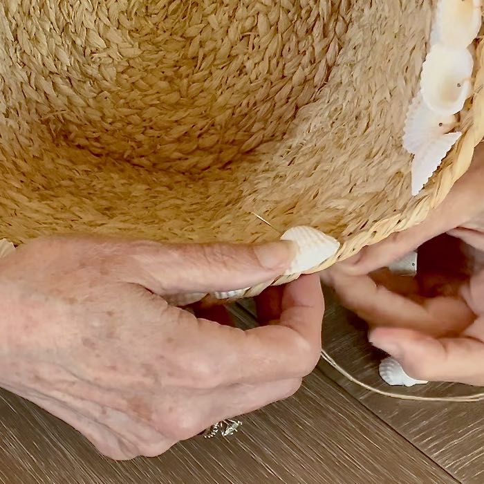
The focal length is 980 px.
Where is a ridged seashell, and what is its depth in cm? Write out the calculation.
Position in the image: (447, 79)
Edge pixels: (442, 115), (450, 48)
Apparent size = sqrt((450 - 442)**2 + (115 - 48)**2) = 67 px
True size ~ 2.4 cm
Distance = focal length * true size / apparent size = 980 * 2.4 / 67 = 35.1 cm
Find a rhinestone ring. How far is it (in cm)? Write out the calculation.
Position in the image: (222, 429)
Edge pixels: (202, 434), (241, 423)
Apparent size = sqrt((241 - 202)**2 + (434 - 423)**2) = 41 px
True size ~ 1.7 cm
Distance = focal length * true size / apparent size = 980 * 1.7 / 41 = 40.6 cm
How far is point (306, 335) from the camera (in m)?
0.359
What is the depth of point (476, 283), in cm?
42.1
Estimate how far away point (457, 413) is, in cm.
41.0
